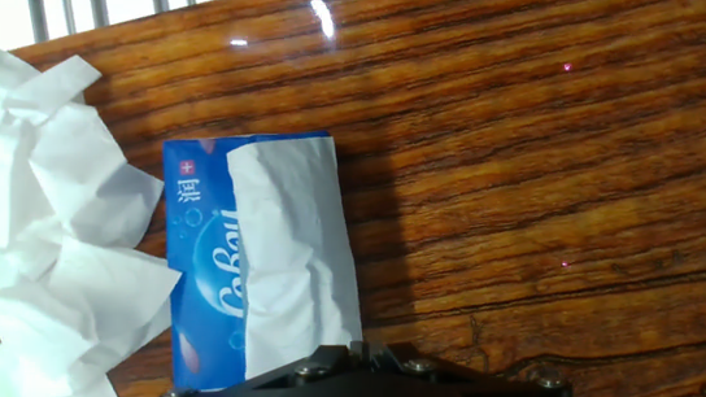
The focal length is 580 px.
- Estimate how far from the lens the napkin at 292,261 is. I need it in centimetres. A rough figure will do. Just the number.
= 31
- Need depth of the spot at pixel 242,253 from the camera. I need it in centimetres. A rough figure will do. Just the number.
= 32
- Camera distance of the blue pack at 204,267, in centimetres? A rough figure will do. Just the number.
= 33
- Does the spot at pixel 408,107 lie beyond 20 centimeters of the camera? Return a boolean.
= true
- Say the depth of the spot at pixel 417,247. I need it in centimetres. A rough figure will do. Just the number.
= 37
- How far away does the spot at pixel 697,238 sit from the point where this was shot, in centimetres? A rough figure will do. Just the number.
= 36
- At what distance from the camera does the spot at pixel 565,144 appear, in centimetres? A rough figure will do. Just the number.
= 37
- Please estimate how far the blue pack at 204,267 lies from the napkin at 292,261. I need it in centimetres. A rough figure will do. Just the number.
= 5
